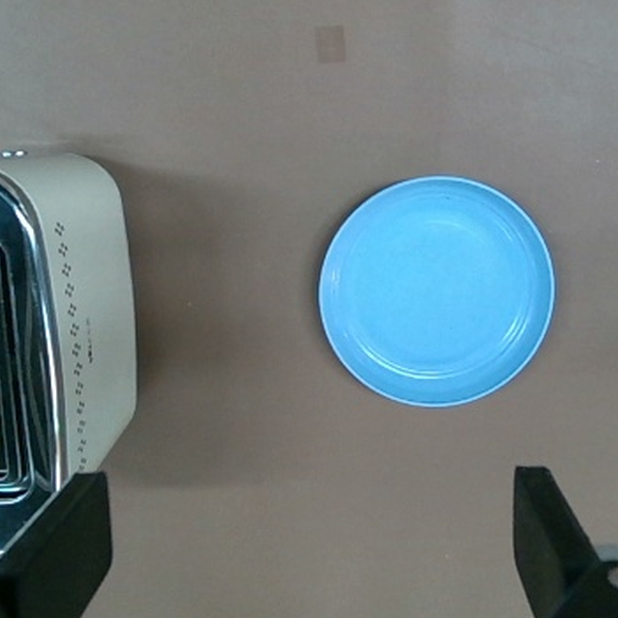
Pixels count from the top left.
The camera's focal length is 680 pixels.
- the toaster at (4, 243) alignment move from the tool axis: left by 0.20 m / up by 0.03 m
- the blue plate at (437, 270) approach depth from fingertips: 0.42 m
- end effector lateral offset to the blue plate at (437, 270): right by 0.08 m
